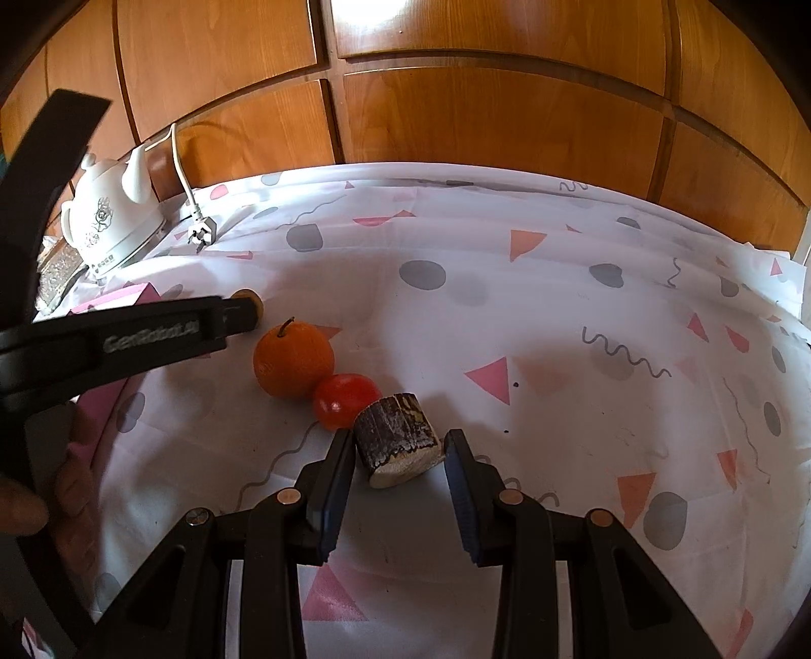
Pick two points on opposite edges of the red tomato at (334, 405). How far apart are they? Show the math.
Actual size ≈ 2.8 cm
Edges: (319, 421), (363, 376)
Apparent size = sqrt((363 - 319)^2 + (421 - 376)^2) = 63 px
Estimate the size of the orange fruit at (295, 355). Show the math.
Actual size ≈ 3.8 cm
Edges: (263, 389), (320, 331)
Apparent size = sqrt((320 - 263)^2 + (389 - 331)^2) = 81 px
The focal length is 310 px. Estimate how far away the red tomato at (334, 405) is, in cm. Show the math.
Depth = focal length * actual size / apparent size = 310 * 2.8 / 63 = 13.8 cm
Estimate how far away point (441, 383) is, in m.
0.15
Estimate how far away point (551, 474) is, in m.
0.12
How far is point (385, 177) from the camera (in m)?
0.30
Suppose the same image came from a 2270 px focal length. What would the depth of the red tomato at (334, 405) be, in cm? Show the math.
Depth = focal length * actual size / apparent size = 2270 * 2.8 / 63 = 100.9 cm
